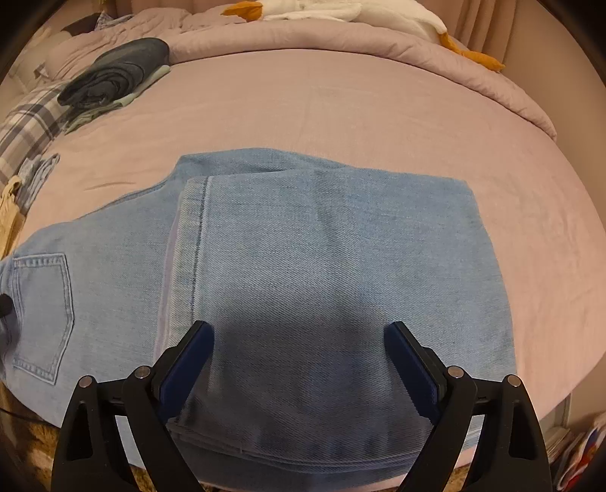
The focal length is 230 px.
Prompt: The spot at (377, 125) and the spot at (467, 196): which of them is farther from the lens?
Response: The spot at (377, 125).

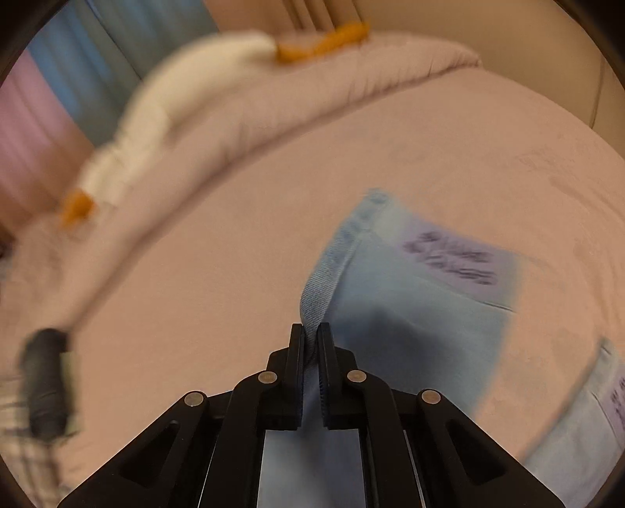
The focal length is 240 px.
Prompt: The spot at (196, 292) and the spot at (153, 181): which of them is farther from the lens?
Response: The spot at (153, 181).

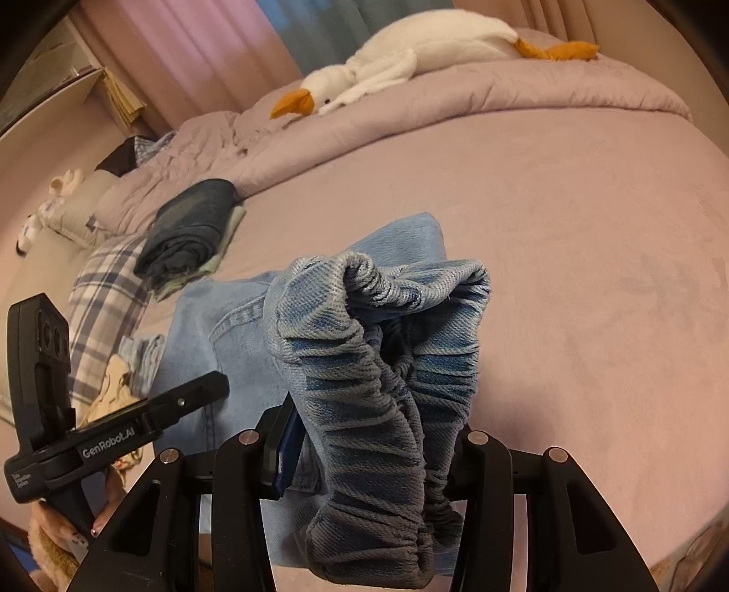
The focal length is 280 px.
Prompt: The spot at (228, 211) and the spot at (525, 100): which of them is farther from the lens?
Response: The spot at (228, 211).

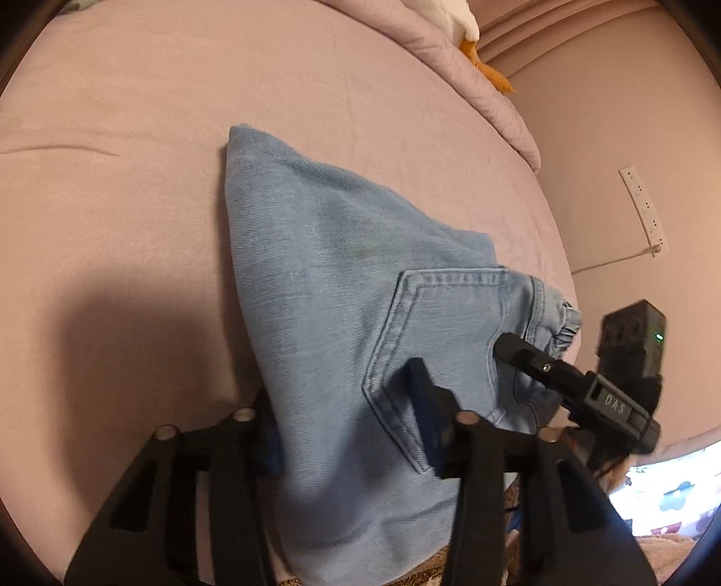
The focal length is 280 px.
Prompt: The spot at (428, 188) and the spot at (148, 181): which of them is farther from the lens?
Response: The spot at (428, 188).

